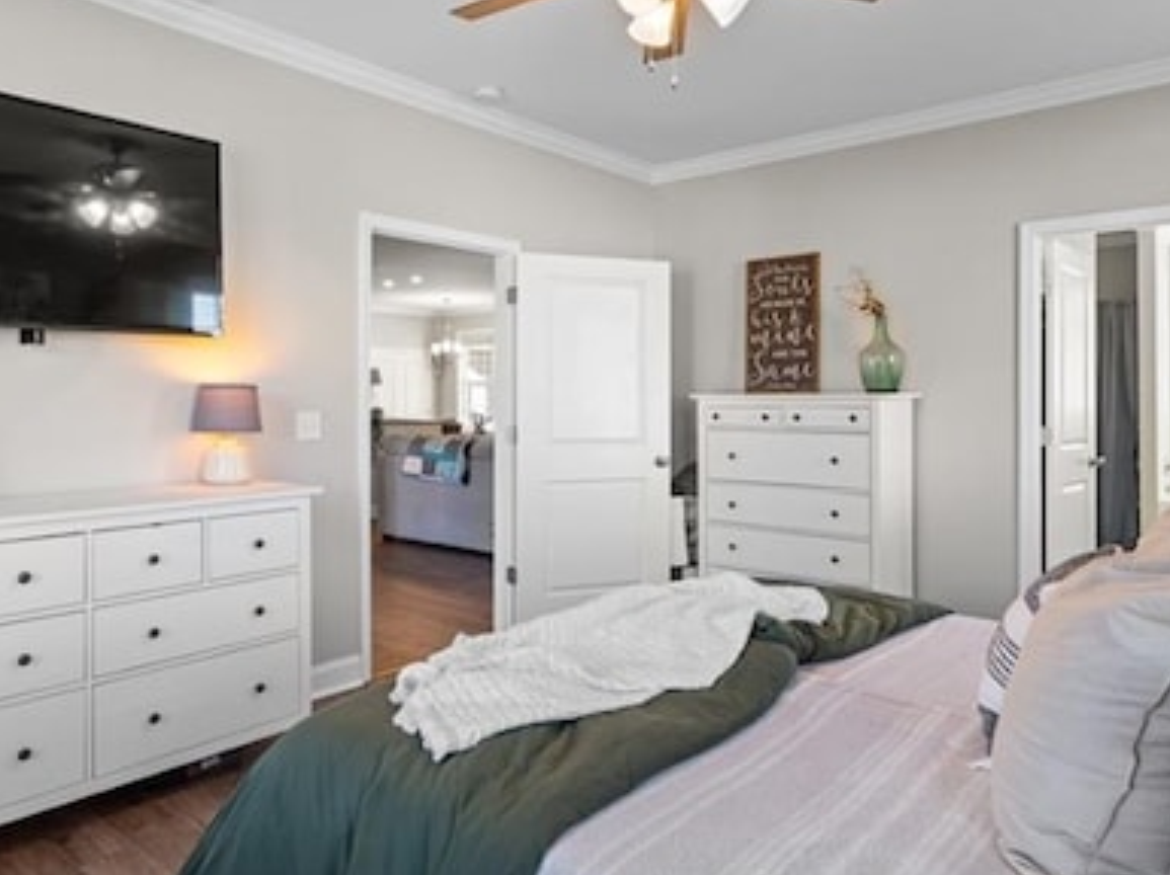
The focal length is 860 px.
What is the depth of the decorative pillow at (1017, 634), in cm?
145.8
